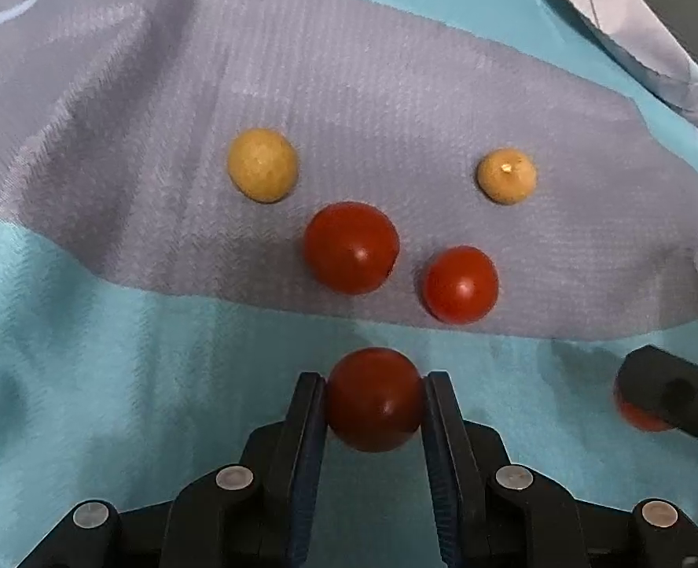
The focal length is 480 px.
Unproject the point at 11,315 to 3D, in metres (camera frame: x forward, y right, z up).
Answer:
(0.105, -0.088, -0.009)

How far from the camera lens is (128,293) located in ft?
0.467

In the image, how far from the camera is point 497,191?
0.679 feet

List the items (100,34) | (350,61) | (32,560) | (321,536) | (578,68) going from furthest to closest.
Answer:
(578,68) → (350,61) → (100,34) → (321,536) → (32,560)

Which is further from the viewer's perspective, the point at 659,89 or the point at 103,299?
the point at 659,89

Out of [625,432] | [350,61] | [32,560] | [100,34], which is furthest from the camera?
[350,61]

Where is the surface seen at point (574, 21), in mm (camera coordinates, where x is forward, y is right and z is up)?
(370, 209, 245)

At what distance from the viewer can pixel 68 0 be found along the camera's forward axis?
166 millimetres

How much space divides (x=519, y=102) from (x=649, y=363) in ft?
0.543

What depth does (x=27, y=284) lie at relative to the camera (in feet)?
0.360

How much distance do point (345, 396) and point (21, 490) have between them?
9.0 cm

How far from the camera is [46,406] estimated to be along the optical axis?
0.113 metres

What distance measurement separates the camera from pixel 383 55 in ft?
0.704

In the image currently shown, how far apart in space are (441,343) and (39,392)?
0.135 metres

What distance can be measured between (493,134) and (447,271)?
0.101 meters

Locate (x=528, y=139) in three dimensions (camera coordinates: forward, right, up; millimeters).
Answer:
(233, 93, 75)

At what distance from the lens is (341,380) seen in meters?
0.115

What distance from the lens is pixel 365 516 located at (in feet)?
0.434

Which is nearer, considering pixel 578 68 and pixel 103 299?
pixel 103 299

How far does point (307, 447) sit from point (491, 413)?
0.094 meters

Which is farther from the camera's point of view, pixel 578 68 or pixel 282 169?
pixel 578 68

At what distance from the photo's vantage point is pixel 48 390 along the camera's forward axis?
11.4 centimetres

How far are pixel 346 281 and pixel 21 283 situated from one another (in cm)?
9.8
